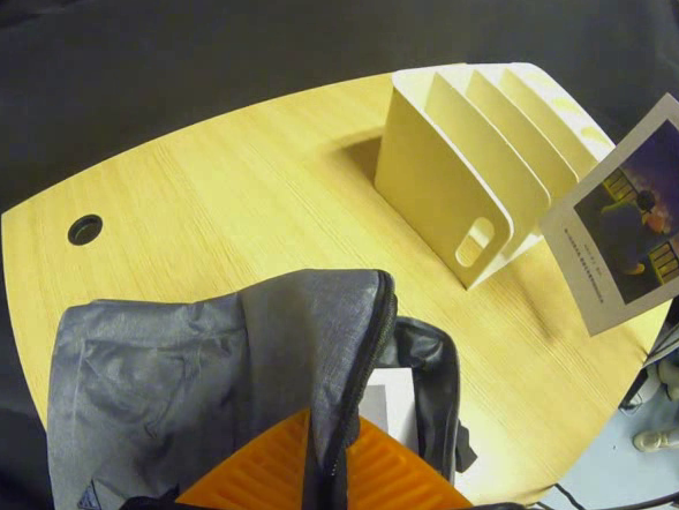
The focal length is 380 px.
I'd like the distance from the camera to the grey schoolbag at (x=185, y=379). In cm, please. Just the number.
30.9
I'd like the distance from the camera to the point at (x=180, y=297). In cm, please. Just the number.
38.7
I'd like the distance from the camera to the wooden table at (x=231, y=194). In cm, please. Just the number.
48.4
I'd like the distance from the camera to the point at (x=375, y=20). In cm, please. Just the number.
53.3
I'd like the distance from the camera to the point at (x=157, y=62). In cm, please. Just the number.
40.5
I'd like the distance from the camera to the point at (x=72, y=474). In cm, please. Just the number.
21.9
